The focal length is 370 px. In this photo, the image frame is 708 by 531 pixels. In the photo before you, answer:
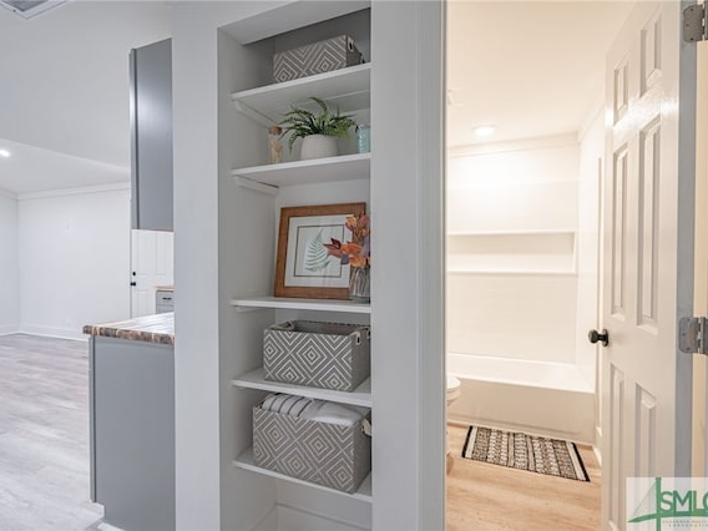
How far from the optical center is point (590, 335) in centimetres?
157

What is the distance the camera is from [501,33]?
1.73 m

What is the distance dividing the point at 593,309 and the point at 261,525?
2470mm

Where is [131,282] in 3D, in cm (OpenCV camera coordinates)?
(-316, 24, 525)

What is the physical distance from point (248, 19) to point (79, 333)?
6.08 m

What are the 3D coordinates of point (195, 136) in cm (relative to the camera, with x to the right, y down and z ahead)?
(-60, -49, 140)

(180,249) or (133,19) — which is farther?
(133,19)

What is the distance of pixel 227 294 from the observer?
4.65ft

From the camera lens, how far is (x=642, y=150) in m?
1.18

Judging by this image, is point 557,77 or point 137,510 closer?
point 137,510

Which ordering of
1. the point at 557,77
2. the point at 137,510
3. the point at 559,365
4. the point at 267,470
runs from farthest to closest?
the point at 559,365 → the point at 557,77 → the point at 137,510 → the point at 267,470

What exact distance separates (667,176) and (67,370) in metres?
5.34

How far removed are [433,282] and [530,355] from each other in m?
2.61

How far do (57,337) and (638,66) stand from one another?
7.46 m

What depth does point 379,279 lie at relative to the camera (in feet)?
3.81

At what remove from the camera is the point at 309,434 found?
131cm

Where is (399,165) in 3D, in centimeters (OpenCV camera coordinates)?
(14, -30, 112)

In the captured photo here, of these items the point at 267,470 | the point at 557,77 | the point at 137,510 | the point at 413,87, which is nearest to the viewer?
the point at 413,87

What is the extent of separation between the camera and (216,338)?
1390mm

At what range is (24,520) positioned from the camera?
5.93 ft

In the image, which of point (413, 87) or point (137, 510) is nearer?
point (413, 87)

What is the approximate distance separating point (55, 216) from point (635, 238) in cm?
730

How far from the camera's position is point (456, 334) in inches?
139
